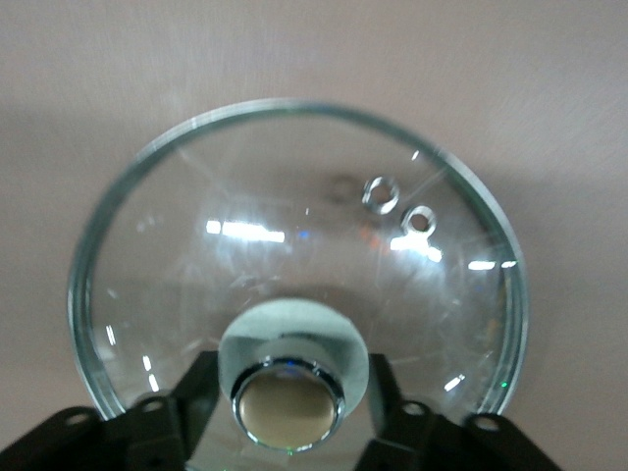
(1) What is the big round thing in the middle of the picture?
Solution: a glass lid
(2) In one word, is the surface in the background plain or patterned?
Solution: Plain
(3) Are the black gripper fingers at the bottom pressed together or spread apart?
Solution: The gripper fingers are spread apart.
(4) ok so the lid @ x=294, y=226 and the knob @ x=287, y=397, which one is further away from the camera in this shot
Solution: The lid
